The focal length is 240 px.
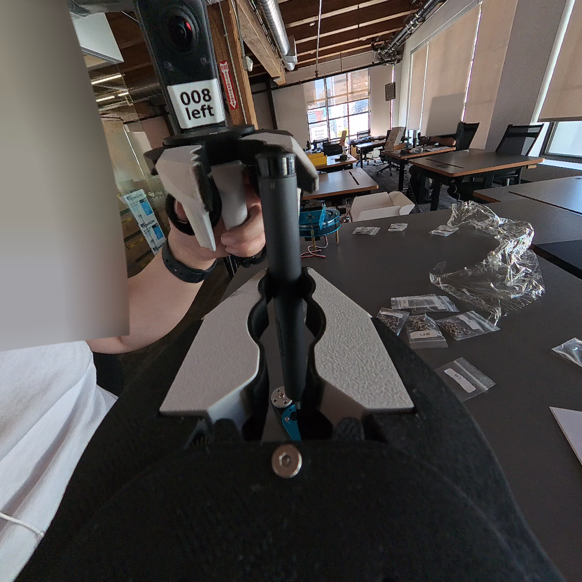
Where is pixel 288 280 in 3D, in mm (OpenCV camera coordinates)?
(-1, -5, 122)

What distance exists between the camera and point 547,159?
12.212ft

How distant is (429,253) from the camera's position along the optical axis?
0.497 metres

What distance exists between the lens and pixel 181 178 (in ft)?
0.380

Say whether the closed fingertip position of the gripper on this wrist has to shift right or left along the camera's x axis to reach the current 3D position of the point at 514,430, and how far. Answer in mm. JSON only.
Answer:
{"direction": "right", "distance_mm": 197}

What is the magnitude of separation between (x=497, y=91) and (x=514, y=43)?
1.892 feet

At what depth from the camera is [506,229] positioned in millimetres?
515

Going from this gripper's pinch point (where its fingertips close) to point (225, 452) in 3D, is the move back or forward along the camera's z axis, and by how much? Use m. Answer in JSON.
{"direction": "back", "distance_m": 0.102}

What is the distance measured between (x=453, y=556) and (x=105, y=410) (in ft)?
1.116

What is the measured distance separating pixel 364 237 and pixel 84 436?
60.7cm

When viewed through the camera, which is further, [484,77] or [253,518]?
[484,77]

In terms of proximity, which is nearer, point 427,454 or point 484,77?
point 427,454

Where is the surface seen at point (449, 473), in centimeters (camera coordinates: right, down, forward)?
(3.3, 3.9, 5.1)

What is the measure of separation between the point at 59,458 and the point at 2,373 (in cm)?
8.1

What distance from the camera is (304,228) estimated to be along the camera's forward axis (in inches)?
21.84

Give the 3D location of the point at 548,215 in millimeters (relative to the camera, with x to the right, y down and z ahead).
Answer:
(580, -169, 551)

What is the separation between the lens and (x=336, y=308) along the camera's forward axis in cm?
10.0

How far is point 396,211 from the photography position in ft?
4.512

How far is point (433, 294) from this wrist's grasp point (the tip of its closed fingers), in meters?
0.314

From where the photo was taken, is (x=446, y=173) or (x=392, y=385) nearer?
(x=392, y=385)

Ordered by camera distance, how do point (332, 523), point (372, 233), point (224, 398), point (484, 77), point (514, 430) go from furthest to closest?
point (484, 77) → point (372, 233) → point (514, 430) → point (224, 398) → point (332, 523)

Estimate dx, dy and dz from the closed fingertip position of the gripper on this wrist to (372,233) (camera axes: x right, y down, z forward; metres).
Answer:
(0.209, -0.132, 0.469)

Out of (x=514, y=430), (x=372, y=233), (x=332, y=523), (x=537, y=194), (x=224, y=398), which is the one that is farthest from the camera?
(x=537, y=194)

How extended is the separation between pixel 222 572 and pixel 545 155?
5.861 metres

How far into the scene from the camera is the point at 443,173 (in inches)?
93.51

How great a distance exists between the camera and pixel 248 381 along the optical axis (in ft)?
0.231

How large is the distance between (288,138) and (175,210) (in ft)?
0.316
